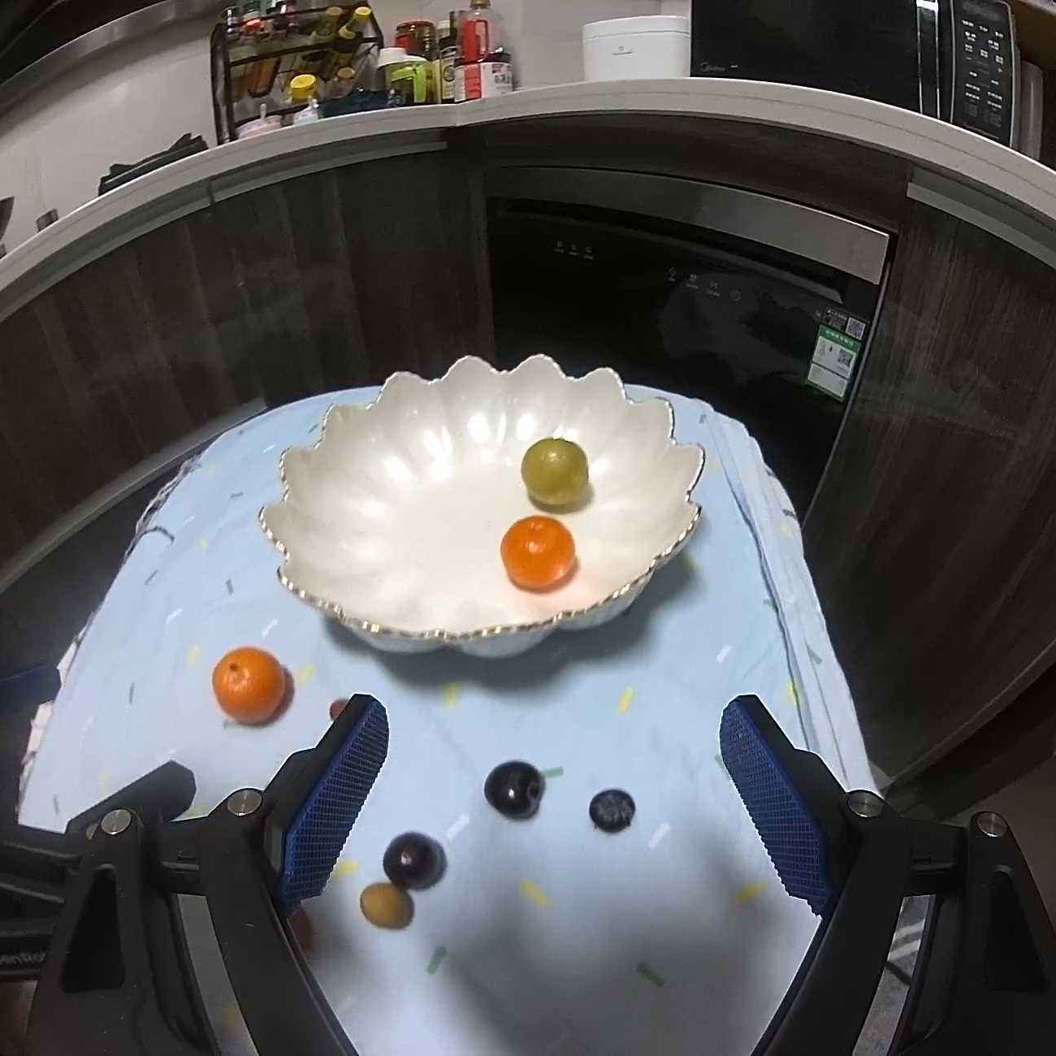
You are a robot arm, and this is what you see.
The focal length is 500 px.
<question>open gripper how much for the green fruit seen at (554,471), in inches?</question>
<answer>1.8 inches.</answer>
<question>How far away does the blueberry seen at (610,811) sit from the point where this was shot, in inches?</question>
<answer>8.2 inches.</answer>
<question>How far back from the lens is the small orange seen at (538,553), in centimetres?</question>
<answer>29.1 centimetres.</answer>
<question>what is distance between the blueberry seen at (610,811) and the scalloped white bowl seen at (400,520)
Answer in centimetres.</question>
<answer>25.1 centimetres.</answer>
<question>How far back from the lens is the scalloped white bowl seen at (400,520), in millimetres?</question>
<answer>358 millimetres.</answer>
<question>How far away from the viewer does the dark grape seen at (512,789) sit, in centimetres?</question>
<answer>21.0 centimetres.</answer>
